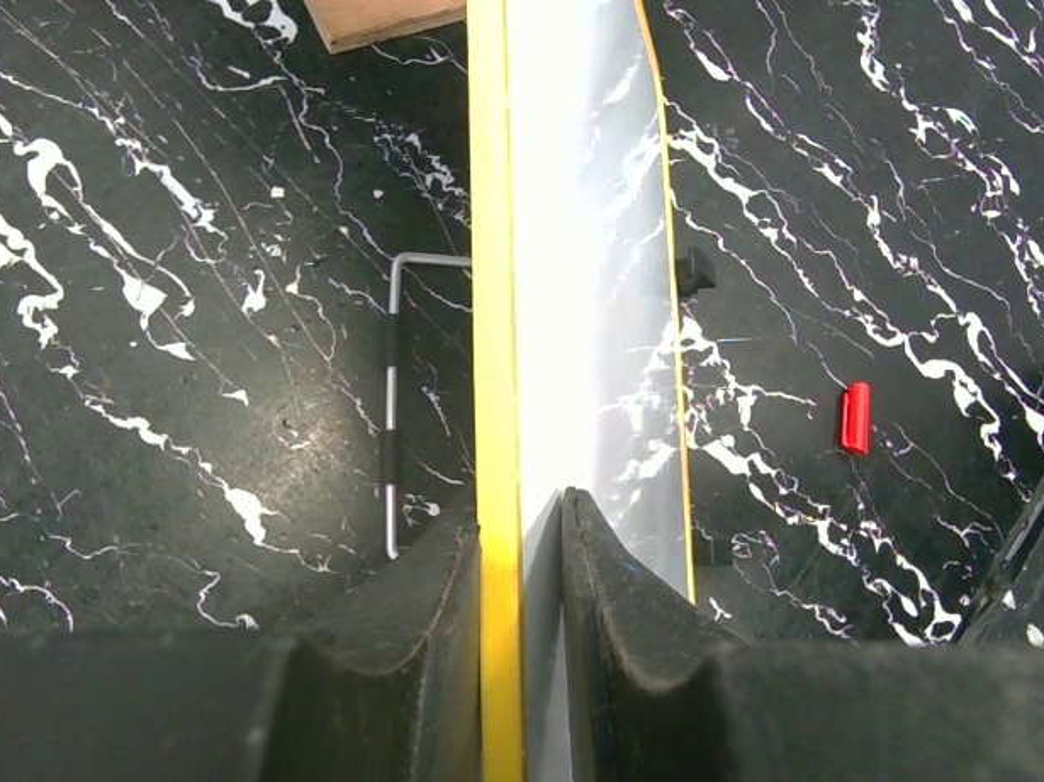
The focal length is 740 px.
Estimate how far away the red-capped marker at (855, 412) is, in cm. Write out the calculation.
True size ≈ 4.2 cm
Edges: (855, 384), (855, 453)
Size in pixels = 453 − 384 = 69 px
Distance from the camera = focal length × true size / size in pixels = 740 × 4.2 / 69 = 45.0 cm
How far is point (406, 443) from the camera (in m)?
0.36
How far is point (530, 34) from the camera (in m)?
0.14
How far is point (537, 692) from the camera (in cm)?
11.7
